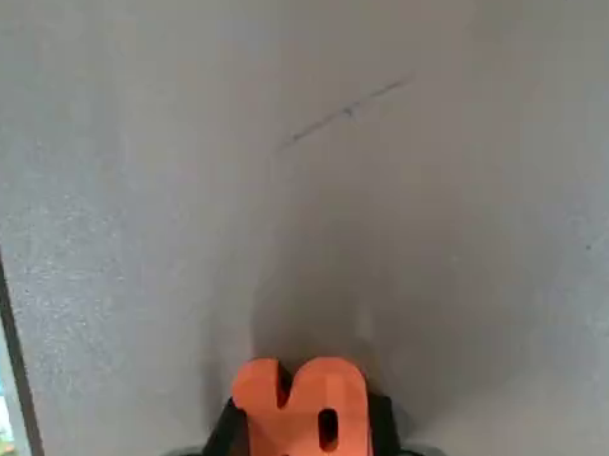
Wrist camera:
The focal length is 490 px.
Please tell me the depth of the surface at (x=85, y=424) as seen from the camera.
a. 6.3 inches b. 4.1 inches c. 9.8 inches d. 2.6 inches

a. 6.3 inches

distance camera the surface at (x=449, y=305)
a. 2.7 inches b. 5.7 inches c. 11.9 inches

b. 5.7 inches

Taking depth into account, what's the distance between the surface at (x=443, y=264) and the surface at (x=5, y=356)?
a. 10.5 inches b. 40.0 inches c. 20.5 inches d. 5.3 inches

d. 5.3 inches

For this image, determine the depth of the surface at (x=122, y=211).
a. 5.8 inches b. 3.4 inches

a. 5.8 inches

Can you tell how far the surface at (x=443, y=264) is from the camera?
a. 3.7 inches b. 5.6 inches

b. 5.6 inches

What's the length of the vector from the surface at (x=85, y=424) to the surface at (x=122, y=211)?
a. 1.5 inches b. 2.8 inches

b. 2.8 inches

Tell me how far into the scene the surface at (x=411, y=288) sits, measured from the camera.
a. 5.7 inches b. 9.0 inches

a. 5.7 inches

